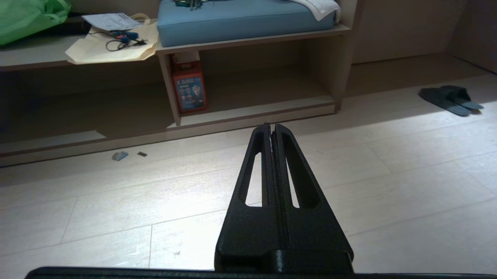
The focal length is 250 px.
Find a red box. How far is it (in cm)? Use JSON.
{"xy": [187, 74], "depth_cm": 113.4}
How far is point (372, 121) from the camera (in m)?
1.272
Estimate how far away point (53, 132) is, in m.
1.127
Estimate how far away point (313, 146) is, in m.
1.137
